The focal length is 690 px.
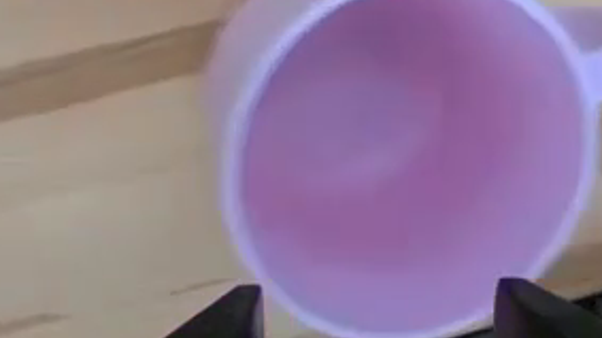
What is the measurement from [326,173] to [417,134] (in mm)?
35

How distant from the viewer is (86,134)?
0.229 m

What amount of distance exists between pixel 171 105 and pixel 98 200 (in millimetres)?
41

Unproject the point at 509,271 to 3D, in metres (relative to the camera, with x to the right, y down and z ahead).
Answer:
(0.054, 0.026, 0.176)

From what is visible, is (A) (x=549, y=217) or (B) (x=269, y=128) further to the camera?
(B) (x=269, y=128)

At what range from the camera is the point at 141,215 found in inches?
9.52

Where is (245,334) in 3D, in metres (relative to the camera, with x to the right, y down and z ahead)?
(-0.007, 0.021, 0.087)

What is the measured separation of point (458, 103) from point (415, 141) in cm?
2.6

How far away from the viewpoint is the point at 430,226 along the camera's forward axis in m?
0.208

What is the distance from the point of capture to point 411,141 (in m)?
0.247

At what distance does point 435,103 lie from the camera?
0.780 ft

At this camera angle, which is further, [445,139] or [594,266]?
[594,266]

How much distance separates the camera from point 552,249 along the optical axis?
0.173m

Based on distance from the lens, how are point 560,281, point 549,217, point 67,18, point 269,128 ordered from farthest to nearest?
point 560,281 → point 269,128 → point 67,18 → point 549,217

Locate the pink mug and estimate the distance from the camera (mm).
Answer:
(403, 151), 249 mm

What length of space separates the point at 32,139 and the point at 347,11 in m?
0.110

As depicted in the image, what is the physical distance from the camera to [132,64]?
0.225 m

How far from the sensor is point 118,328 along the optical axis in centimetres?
25.3
